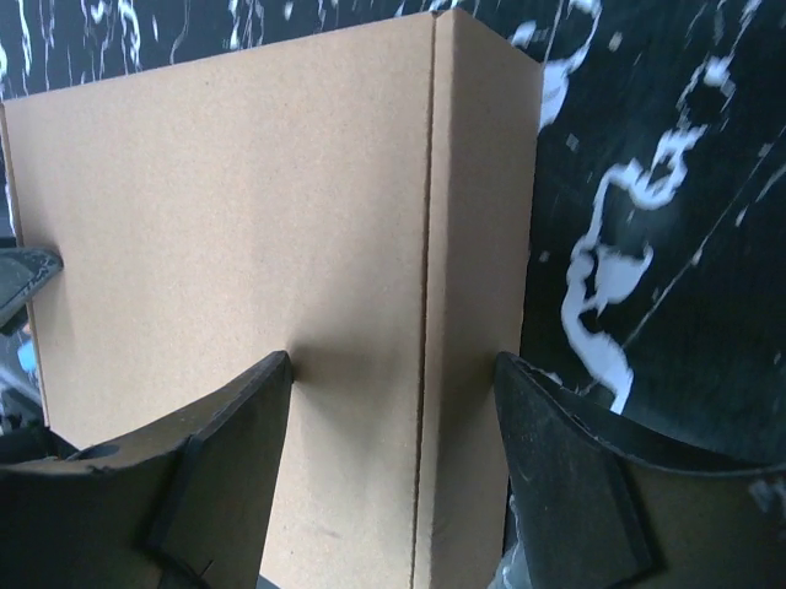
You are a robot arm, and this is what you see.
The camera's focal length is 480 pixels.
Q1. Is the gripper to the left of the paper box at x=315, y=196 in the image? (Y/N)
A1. N

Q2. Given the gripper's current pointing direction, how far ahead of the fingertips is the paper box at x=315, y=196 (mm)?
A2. 24 millimeters along the approach axis.

